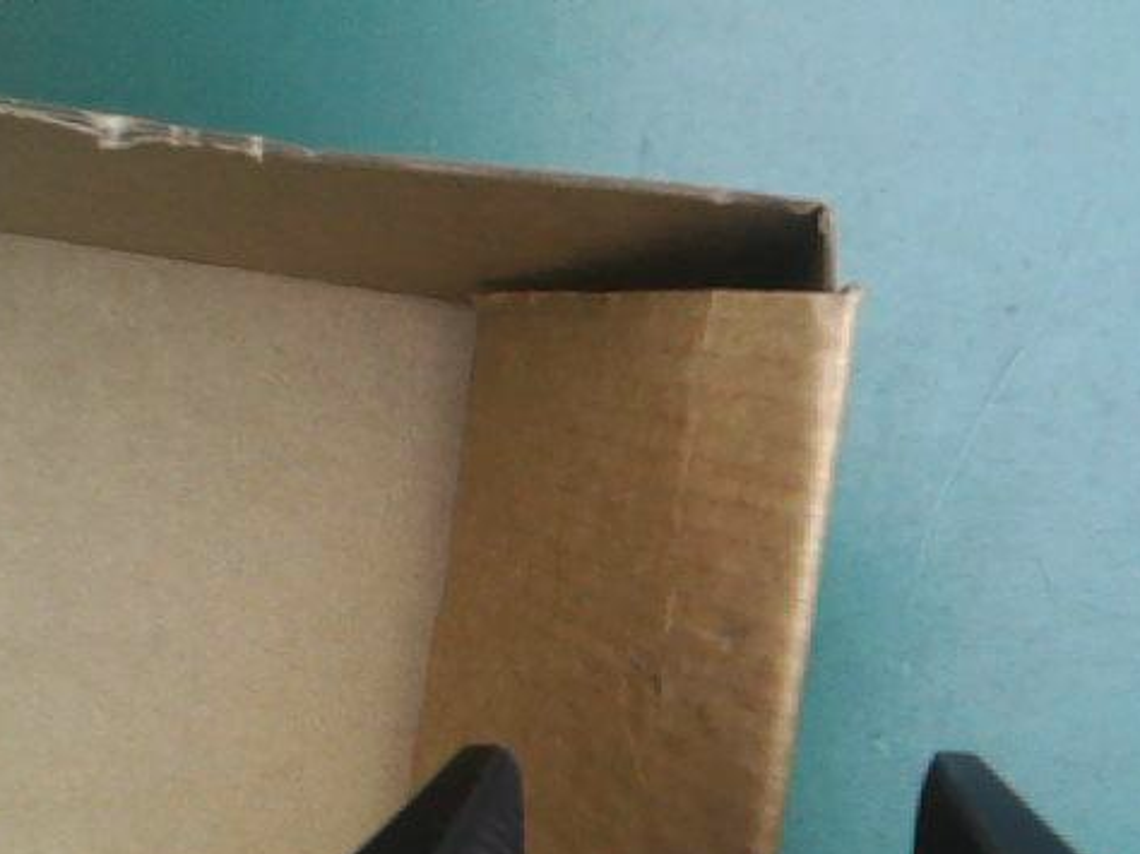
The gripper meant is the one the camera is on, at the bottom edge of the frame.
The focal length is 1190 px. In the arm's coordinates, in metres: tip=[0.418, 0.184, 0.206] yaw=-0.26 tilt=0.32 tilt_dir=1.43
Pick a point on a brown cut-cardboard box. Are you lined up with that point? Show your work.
Brown cut-cardboard box: pixel (357, 467)
Where the gripper would land: (720, 805)
Error right in the image ≈ -0.076 m
Error up in the image ≈ 0.037 m
Image right, in the arm's axes = (cos(yaw), sin(yaw)) = (cos(-0.26), sin(-0.26)) = (0.966, -0.257)
Image up, in the arm's axes = (-sin(yaw), cos(yaw)) = (0.257, 0.966)
Move = error right × image right + error up × image up = -0.076 × (0.966, -0.257) + 0.037 × (0.257, 0.966) = (-0.064, 0.055) m
New position = tip + move = (0.418, 0.184) + (-0.064, 0.055) = (0.354, 0.239) m
Length of the move = √((-0.064)² + 0.055²) = 0.084 m
Lined up (within 0.02 m)? 0.084 ≥ 0.02, so no
